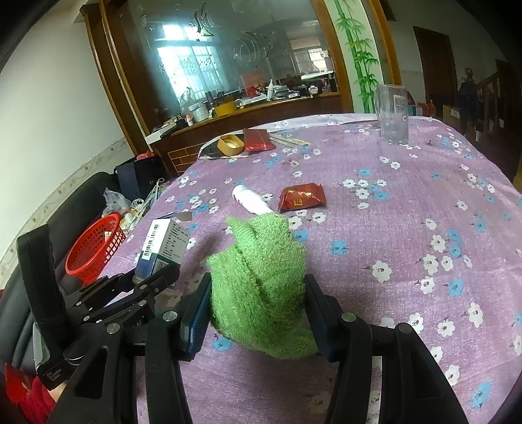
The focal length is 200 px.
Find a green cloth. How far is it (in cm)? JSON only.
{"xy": [258, 286], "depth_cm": 10.1}
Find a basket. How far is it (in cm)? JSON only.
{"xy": [91, 264], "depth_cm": 31.0}
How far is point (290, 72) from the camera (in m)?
0.78
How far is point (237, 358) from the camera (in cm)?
15.5
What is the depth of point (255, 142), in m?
0.54
